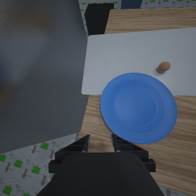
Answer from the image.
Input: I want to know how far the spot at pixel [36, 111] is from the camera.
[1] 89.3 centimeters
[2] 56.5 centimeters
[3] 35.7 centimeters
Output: [3]
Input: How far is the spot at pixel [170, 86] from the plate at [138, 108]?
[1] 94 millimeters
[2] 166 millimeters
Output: [2]
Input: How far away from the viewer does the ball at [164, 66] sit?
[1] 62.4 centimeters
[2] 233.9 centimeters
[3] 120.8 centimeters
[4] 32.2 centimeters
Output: [4]
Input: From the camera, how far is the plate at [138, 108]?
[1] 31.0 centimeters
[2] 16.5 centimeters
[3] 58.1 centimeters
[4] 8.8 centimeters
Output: [1]
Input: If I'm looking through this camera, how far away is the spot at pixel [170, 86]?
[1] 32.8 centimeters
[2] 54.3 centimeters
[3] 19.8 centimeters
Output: [1]
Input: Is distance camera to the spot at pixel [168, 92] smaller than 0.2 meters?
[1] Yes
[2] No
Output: [2]
